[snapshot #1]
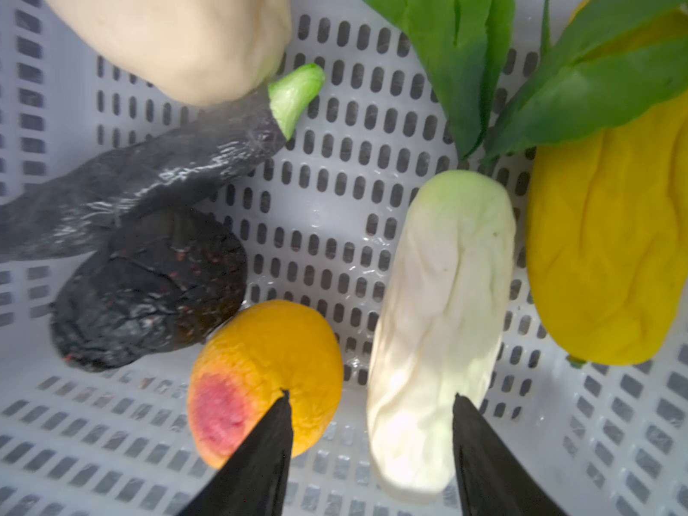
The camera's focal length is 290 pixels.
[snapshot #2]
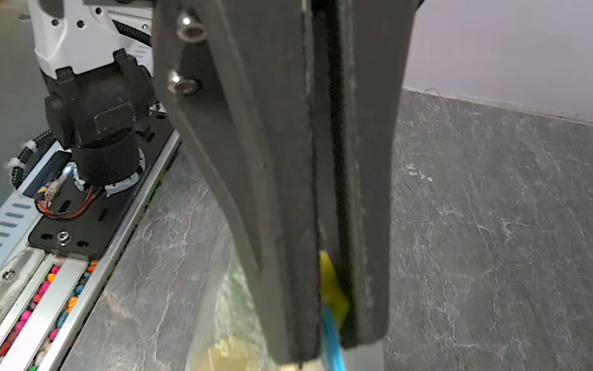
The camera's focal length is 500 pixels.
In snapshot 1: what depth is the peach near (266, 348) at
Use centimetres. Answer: 11.5
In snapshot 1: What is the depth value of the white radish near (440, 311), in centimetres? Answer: 10.3
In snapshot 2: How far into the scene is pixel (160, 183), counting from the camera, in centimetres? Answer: 56.8
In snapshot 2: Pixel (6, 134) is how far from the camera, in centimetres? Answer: 59.9
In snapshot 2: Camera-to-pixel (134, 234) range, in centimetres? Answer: 52.1
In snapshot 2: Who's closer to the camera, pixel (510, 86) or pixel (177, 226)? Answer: pixel (177, 226)
